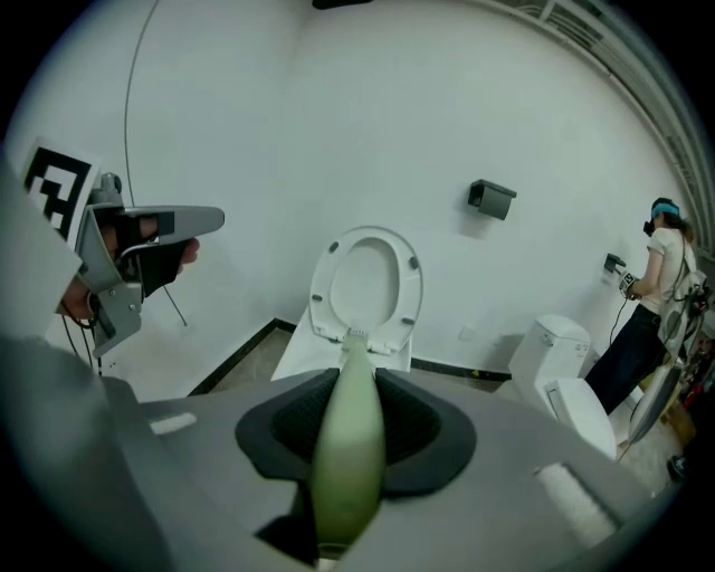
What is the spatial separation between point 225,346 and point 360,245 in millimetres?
853

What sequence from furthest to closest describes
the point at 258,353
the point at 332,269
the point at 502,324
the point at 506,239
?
the point at 258,353 > the point at 502,324 > the point at 506,239 > the point at 332,269

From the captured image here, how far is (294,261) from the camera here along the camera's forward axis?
94.0 centimetres

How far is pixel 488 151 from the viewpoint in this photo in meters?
0.512

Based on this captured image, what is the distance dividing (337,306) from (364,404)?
48.2 cm

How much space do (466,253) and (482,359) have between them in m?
0.699

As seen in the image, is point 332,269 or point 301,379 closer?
point 301,379

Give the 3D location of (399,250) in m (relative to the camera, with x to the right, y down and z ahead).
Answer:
(0.127, -0.108, 0.493)

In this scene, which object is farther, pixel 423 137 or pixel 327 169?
pixel 327 169

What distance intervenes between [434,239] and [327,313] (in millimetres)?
572

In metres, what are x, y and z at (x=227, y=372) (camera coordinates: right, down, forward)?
(-0.702, 0.465, 0.719)

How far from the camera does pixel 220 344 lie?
0.691 meters

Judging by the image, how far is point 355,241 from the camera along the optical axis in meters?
0.519

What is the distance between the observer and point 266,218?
0.855 m

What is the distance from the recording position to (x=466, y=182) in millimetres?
596

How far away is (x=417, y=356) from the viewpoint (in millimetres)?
973

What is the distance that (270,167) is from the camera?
757 millimetres

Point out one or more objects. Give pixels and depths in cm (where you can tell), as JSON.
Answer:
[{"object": "raised lid", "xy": [366, 280], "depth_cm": 54.9}, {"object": "handle", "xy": [348, 446]}]
